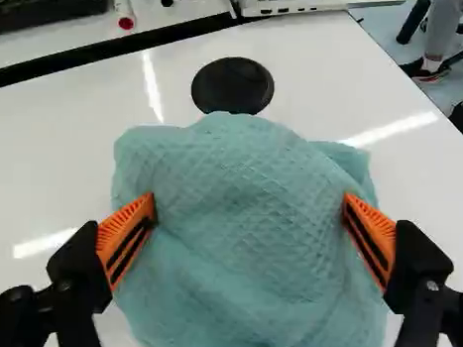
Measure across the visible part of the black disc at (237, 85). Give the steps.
Actual size ≈ 8.8 cm
Opposite edges: (192, 83), (273, 87)
Size in pixels = √((273 - 192)² + (87 - 83)²) = 81 px
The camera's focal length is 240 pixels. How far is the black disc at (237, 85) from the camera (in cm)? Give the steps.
Distance from the camera = focal length · actual size / size in pixels = 240 · 8.8 / 81 = 26.1 cm
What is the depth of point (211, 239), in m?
0.13
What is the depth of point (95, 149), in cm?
22.6
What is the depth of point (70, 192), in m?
0.20
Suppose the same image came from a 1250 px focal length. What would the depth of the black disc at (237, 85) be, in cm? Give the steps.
Distance from the camera = focal length · actual size / size in pixels = 1250 · 8.8 / 81 = 135.8 cm
